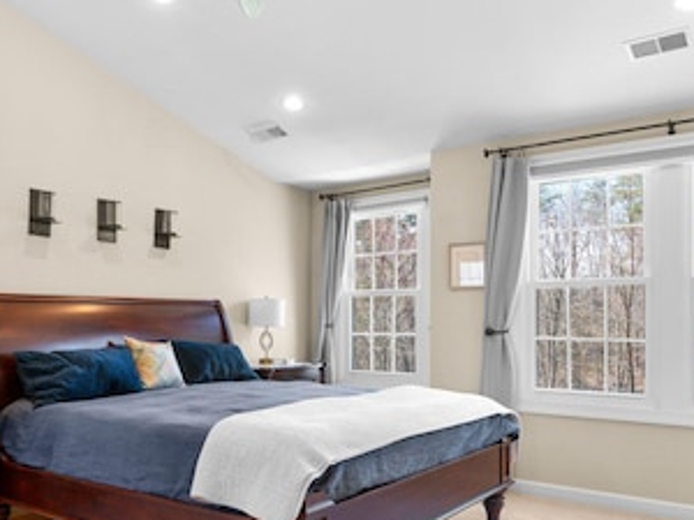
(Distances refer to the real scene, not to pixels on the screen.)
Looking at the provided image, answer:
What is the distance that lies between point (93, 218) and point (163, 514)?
2510 millimetres

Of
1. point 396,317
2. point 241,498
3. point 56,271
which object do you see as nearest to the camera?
point 241,498

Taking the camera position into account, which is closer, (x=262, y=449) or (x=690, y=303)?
(x=262, y=449)

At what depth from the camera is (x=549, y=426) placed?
5.24m

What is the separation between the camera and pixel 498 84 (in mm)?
4779

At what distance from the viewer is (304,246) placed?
6896mm

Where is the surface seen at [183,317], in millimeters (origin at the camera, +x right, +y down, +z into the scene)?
(-1249, 441, 5266)

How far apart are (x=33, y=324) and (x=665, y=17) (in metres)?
3.88

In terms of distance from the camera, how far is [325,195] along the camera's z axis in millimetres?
6838

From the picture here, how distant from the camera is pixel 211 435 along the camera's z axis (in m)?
2.85

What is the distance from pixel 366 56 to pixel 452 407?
221 centimetres

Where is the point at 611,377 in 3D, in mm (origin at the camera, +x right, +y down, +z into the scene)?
(1760, 818, 5135)

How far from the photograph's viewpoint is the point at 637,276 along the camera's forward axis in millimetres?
5113

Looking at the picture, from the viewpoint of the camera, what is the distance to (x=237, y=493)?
2.70m

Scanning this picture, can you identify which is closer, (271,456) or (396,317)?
(271,456)

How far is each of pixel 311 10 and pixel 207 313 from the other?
8.00 ft

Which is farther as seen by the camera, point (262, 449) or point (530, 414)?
point (530, 414)

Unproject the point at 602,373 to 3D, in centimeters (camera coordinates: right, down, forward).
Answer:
(171, 79, 517)

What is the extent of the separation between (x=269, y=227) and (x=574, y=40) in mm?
3064

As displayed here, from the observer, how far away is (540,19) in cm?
412

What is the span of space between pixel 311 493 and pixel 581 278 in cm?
325

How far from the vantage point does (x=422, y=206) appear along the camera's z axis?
6407mm

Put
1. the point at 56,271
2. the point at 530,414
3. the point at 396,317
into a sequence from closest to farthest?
the point at 56,271 → the point at 530,414 → the point at 396,317
